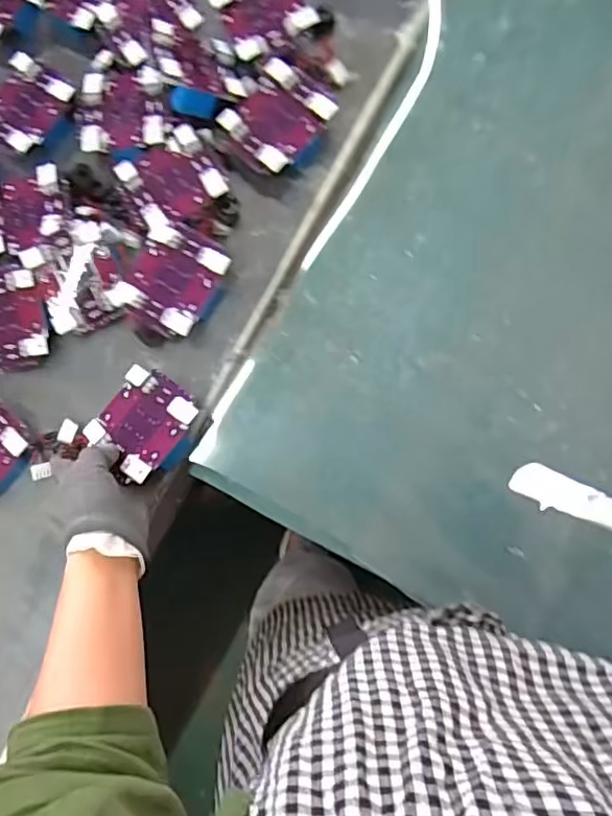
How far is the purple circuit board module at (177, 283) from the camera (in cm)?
60.0
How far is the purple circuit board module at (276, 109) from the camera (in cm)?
59.9
